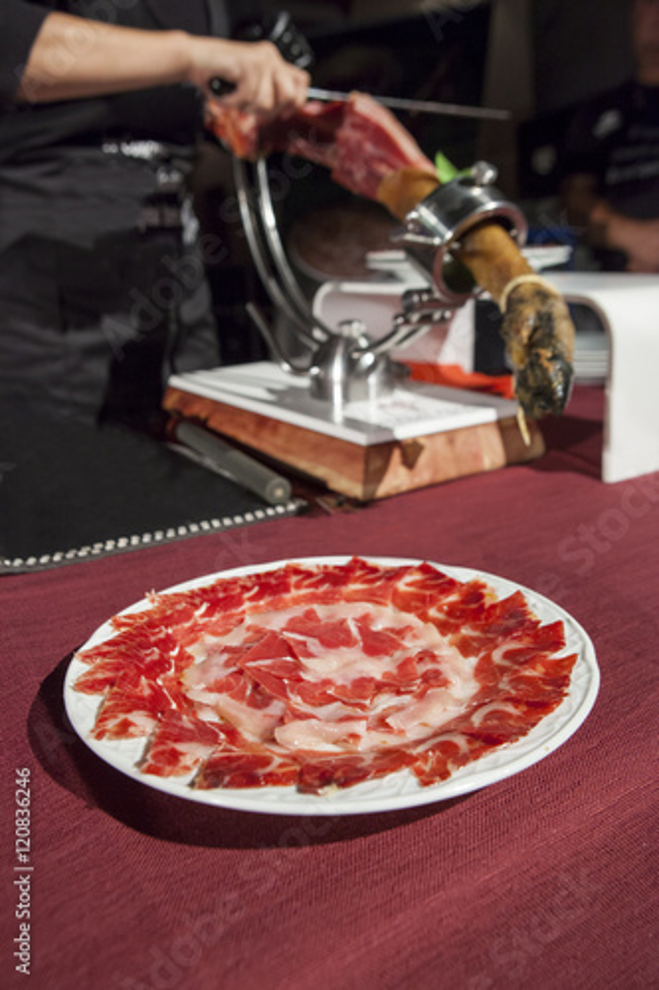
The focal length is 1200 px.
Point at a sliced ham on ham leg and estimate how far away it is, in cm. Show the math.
Pixel: (402, 189)
Edge pixels: (208, 105), (572, 355)
Apparent size = sqrt((572 - 208)**2 + (355 - 105)**2) = 442 px
True size ~ 43.3 cm
Depth = focal length * true size / apparent size = 1200 * 43.3 / 442 = 117.6 cm
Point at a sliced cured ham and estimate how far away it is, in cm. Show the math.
Pixel: (323, 678)
Edge pixels: (78, 690), (572, 662)
Apparent size = sqrt((572 - 78)**2 + (690 - 662)**2) = 495 px
True size ~ 30.2 cm
Depth = focal length * true size / apparent size = 1200 * 30.2 / 495 = 73.2 cm
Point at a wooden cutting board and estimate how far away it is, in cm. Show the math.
Pixel: (371, 456)
Edge pixels: (165, 404), (537, 456)
Apparent size = sqrt((537 - 165)**2 + (456 - 404)**2) = 376 px
True size ~ 35.0 cm
Depth = focal length * true size / apparent size = 1200 * 35.0 / 376 = 111.7 cm
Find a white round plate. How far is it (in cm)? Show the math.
Pixel: (392, 783)
Edge pixels: (88, 743), (594, 699)
Apparent size = sqrt((594 - 88)**2 + (743 - 699)**2) = 508 px
True size ~ 27.6 cm
Depth = focal length * true size / apparent size = 1200 * 27.6 / 508 = 65.2 cm
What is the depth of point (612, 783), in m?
0.701
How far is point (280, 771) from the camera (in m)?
0.657
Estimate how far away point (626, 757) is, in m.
0.716
